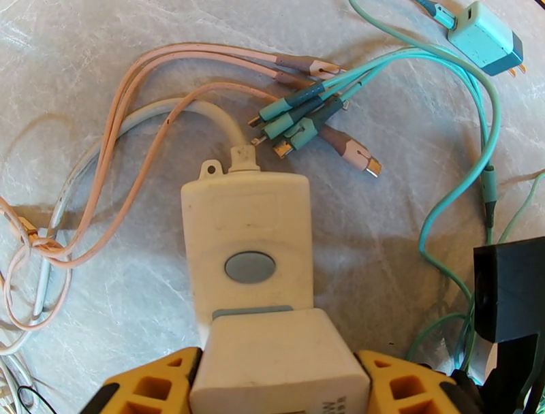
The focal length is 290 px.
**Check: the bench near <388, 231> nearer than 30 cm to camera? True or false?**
True

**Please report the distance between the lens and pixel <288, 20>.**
Around 12.8 cm

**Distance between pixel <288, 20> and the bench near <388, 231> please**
Around 12.8 cm

